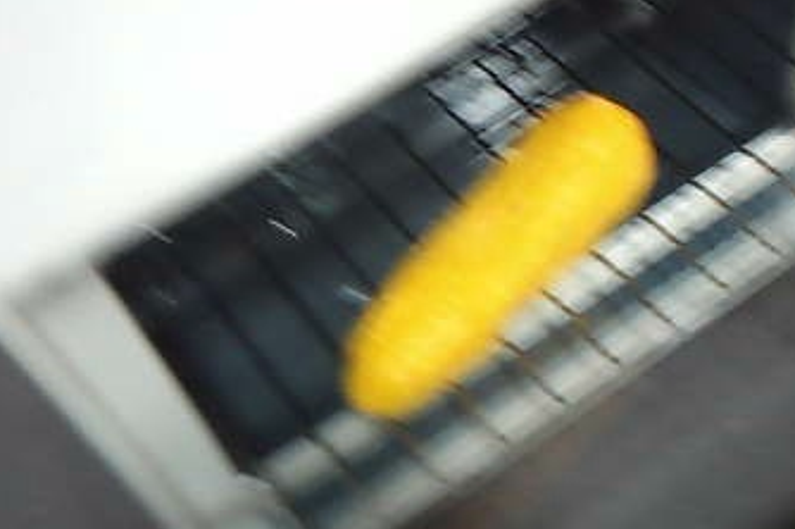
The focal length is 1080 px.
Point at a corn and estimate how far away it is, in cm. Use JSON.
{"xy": [496, 251], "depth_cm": 34.1}
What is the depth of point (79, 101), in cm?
27.5
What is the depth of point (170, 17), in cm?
28.6
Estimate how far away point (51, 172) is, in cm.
26.3
